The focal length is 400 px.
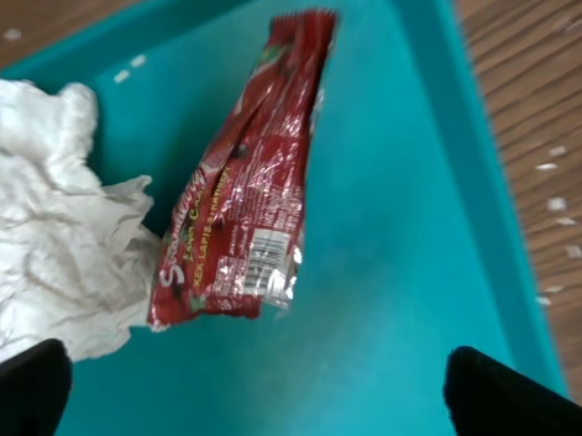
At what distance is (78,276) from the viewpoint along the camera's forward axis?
0.510 ft

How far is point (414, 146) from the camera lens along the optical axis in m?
0.19

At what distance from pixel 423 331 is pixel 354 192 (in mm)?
84

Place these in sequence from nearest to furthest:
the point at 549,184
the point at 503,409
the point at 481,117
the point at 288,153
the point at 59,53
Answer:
the point at 503,409
the point at 288,153
the point at 59,53
the point at 481,117
the point at 549,184

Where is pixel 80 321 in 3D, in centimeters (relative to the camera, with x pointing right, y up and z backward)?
(-9.5, -4.7, -17.3)

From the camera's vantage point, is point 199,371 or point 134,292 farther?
point 199,371

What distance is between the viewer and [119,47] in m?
0.16

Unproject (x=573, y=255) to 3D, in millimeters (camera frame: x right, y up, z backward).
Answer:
(142, -19, -212)

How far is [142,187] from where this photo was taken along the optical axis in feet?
0.52

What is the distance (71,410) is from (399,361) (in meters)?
0.18

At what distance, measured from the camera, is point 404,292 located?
20.7 cm

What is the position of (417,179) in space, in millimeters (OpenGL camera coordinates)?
(58, 18, -193)

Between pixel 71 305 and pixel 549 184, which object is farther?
pixel 549 184

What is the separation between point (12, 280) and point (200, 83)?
0.11m

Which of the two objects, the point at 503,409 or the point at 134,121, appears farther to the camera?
the point at 134,121

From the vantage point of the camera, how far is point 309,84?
0.13 meters

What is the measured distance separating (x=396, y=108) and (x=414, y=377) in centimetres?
14.1

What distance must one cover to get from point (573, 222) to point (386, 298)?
9.9 centimetres

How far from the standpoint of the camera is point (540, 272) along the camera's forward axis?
21.3cm

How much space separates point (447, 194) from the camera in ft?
0.64

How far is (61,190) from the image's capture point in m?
0.14

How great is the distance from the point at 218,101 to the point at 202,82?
1.1 cm

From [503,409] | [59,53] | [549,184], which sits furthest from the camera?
[549,184]
